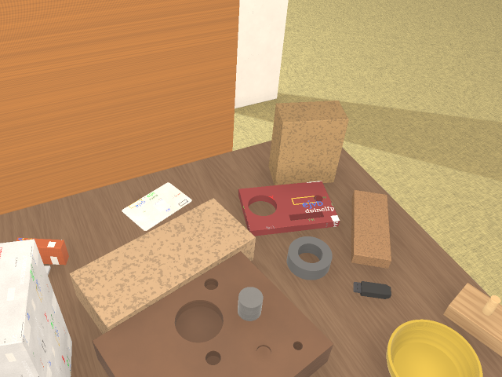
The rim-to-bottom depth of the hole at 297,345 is 1.4 cm.
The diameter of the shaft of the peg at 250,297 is 2.6 cm.
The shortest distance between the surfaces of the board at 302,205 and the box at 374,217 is 1.8 cm.
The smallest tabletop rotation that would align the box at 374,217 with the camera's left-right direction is 81°.
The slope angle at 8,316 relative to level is 0°.
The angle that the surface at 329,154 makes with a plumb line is 0°.
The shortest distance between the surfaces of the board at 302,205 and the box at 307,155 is 0.6 cm.
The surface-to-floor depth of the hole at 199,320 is 1.3 cm.
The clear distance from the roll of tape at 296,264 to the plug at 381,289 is 3.5 cm.
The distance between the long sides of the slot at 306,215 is 1.1 cm.
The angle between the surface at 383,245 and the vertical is 90°.
